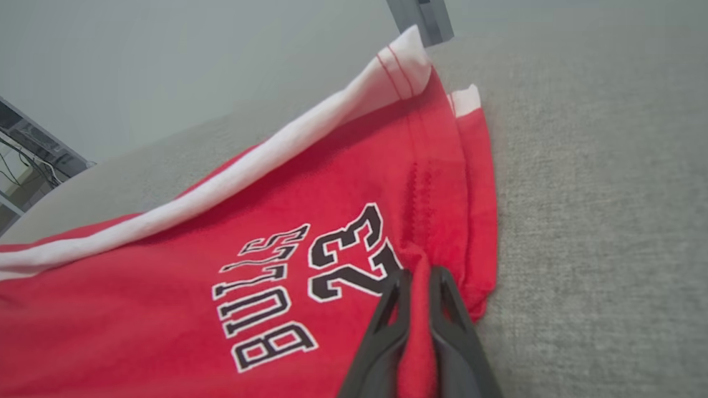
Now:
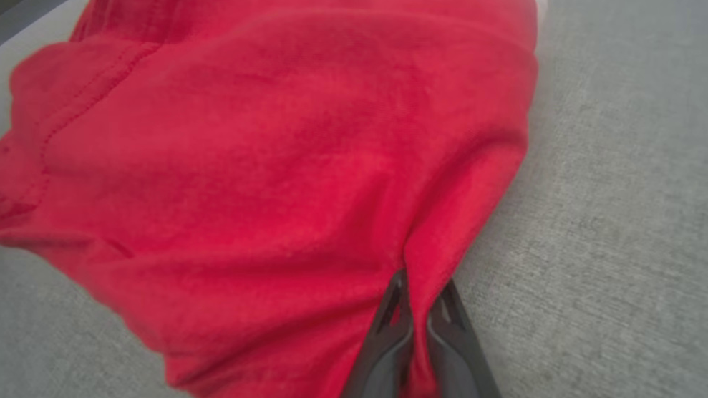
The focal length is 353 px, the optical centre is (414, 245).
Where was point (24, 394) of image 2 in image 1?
out of view
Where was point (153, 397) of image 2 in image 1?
out of view
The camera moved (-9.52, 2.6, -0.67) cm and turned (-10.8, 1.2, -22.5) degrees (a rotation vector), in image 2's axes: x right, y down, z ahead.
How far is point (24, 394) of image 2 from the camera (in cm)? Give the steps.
Match in image 1: out of view, so can't triangulate
Estimated depth ≈ 12.6 cm
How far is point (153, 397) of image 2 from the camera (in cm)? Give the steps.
Match in image 1: out of view, so can't triangulate
Estimated depth ≈ 11.4 cm
